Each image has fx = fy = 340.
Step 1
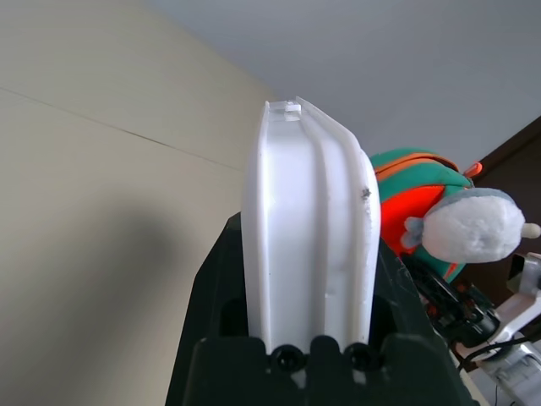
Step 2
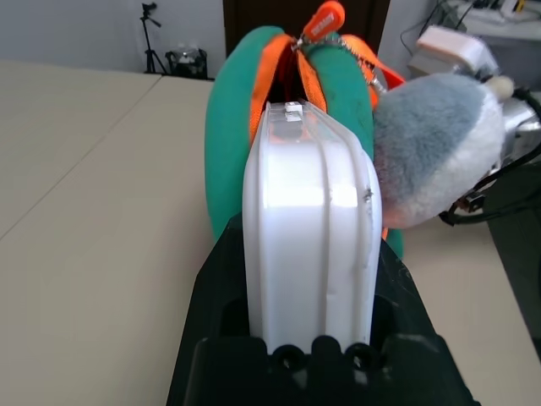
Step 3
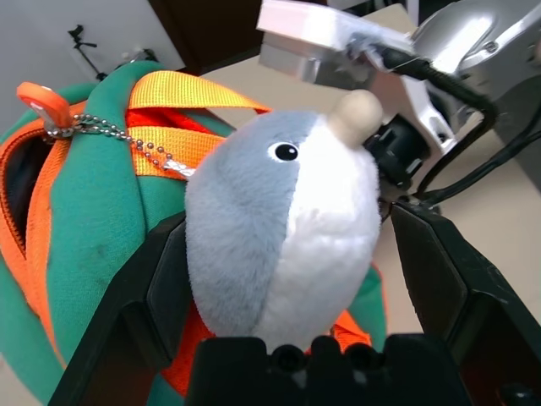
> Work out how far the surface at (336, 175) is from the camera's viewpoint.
Around 9.3 cm.
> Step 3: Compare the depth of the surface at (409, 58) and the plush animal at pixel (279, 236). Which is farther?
The surface at (409, 58) is the more distant one.
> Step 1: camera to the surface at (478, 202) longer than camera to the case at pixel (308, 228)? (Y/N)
Y
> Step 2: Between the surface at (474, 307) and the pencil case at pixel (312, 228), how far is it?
Looks like 36.8 cm.
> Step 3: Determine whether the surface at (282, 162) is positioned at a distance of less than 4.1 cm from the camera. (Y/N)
N
